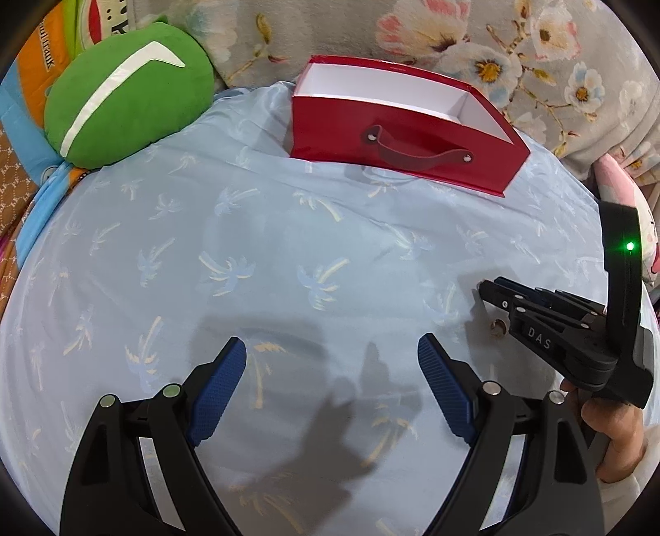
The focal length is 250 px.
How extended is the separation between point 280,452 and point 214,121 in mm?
458

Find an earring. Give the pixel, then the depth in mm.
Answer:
(499,328), 188 mm

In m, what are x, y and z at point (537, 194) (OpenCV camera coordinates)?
(0.409, -0.144, 0.360)

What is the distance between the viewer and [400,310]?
7.61 inches

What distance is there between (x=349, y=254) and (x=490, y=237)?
181 millimetres

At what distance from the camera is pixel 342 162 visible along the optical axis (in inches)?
12.04

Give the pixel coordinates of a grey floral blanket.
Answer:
[474,50]

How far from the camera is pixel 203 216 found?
0.760 ft

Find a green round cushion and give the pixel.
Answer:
[124,91]

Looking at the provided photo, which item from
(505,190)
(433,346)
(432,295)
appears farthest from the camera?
(505,190)

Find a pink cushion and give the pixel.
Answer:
[614,181]

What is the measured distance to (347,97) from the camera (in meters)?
0.425

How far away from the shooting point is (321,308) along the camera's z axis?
18.8cm

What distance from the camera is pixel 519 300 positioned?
0.488 ft

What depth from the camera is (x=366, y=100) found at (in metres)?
0.423

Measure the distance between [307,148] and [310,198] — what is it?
0.287 ft

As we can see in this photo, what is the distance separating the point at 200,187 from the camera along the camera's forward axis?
10.12 inches

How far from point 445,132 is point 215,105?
1.361 feet

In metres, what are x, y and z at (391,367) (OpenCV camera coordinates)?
(0.043, 0.070, 0.165)

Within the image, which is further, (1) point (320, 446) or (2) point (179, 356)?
(2) point (179, 356)

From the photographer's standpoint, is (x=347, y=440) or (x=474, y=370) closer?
(x=347, y=440)
